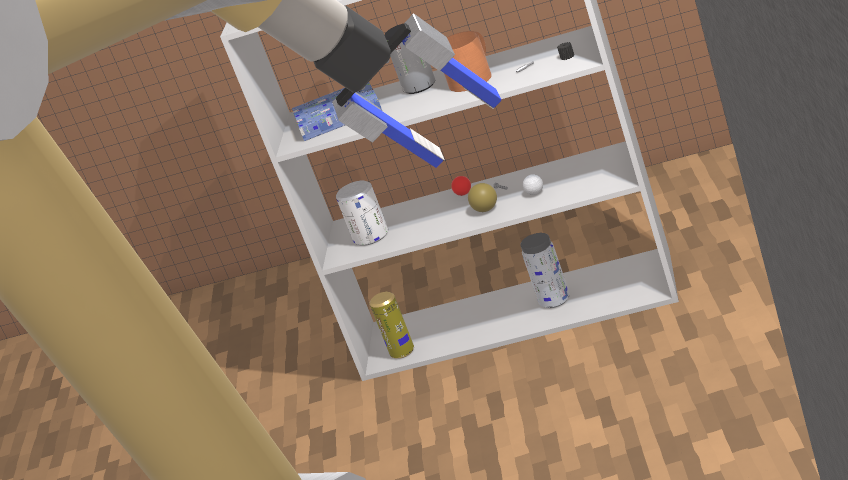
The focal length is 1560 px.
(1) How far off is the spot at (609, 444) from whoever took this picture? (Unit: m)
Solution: Around 2.70 m.
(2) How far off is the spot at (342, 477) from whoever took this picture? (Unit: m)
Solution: Around 1.11 m.
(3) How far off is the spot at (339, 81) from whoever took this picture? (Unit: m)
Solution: Around 1.42 m.
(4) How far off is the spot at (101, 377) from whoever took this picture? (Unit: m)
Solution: Around 0.96 m.
